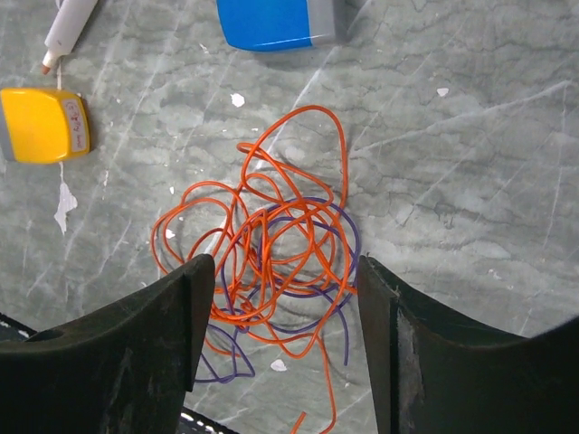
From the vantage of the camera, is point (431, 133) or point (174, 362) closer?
point (174, 362)

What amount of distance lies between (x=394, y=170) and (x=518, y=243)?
0.212ft

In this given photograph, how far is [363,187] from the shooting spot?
0.628 feet

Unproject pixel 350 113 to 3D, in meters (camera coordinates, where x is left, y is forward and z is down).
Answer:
(-0.029, 0.182, -0.048)

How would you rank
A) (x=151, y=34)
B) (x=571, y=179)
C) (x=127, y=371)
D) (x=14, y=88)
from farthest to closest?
1. (x=14, y=88)
2. (x=151, y=34)
3. (x=571, y=179)
4. (x=127, y=371)

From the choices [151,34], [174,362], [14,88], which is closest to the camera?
[174,362]

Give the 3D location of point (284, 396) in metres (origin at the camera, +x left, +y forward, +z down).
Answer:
(0.003, 0.253, 0.116)

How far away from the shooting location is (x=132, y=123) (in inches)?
8.93

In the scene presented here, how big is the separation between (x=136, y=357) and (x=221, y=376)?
204mm

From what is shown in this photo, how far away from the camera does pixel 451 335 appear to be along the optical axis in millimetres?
70

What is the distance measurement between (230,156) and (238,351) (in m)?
0.126

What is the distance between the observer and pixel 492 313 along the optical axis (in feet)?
0.618

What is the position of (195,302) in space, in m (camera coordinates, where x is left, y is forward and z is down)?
(0.029, 0.123, 0.026)

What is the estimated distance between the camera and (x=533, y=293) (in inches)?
7.03

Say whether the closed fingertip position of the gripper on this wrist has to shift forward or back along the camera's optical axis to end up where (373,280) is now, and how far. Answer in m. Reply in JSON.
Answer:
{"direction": "back", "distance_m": 0.036}

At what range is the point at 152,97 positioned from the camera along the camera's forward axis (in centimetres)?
21.7

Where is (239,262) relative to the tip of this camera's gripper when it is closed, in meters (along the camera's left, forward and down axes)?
(0.028, 0.082, 0.009)

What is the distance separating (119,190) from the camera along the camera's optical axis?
246 millimetres

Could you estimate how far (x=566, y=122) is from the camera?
153 millimetres

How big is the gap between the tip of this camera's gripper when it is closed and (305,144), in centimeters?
7.1

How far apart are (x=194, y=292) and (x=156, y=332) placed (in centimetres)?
3.2

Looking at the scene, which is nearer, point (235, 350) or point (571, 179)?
point (571, 179)

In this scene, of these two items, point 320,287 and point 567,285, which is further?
point 320,287

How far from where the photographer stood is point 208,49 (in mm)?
197

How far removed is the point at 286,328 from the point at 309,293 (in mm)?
32

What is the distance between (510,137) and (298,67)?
99mm

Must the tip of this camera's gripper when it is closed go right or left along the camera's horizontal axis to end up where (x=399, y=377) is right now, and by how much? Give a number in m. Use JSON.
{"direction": "right", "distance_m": 0.026}
